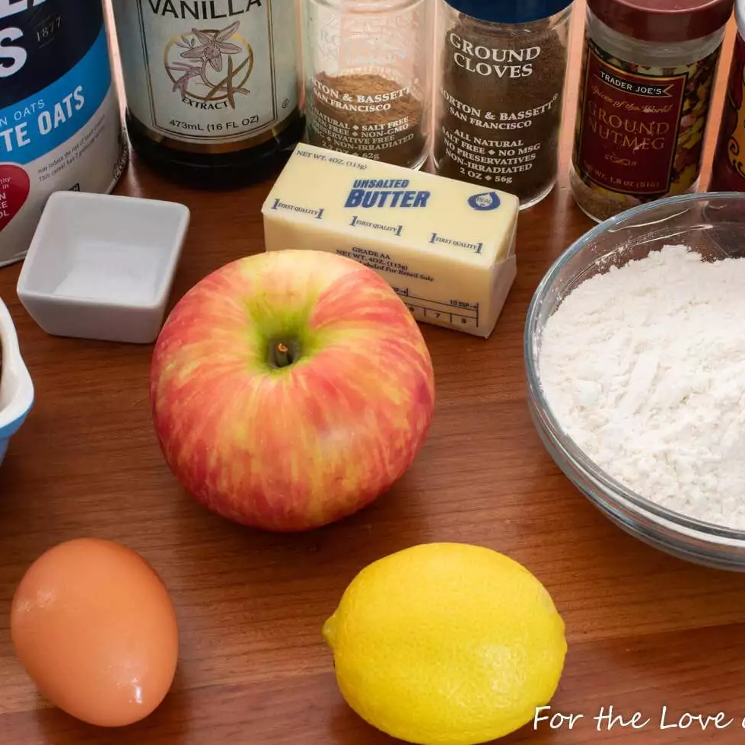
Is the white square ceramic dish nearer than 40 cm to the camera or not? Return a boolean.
False
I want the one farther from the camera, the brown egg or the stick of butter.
The stick of butter
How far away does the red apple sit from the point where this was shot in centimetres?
Roughly 59.3 cm
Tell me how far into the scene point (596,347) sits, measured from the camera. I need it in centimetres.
Roughly 64.9 cm
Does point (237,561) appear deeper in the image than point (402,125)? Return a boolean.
False
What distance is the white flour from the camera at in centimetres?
Roughly 61.7 cm
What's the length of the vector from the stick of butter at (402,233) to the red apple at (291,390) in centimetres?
Roughly 10.0 cm
